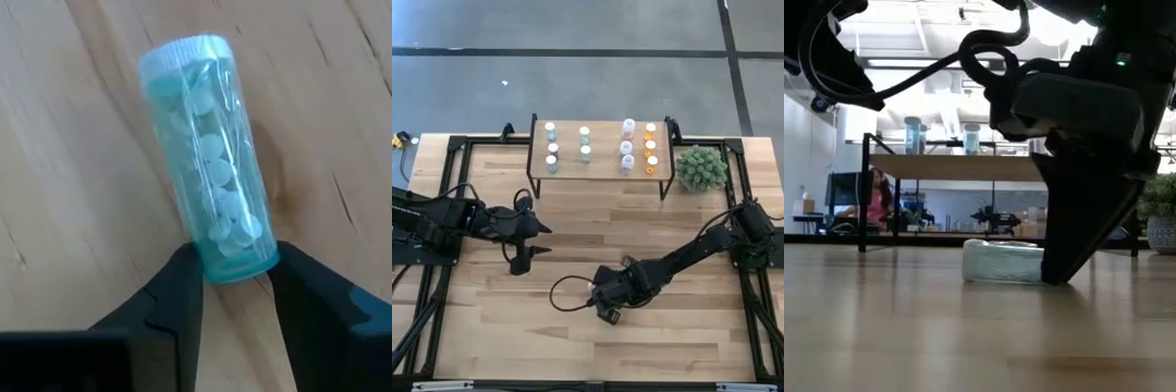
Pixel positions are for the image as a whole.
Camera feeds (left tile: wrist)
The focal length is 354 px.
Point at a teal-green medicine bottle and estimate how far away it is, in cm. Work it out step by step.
Location: (207, 164)
Edges: (179, 40), (235, 281)
Size in pixels = sqrt((235 - 179)^2 + (281 - 40)^2) = 247 px
Actual size: about 6.3 cm
Distance from the camera = focal length * actual size / size in pixels = 354 * 6.3 / 247 = 9.0 cm
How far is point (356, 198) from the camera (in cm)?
10.5
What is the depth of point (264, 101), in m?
0.106
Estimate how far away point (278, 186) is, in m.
0.106
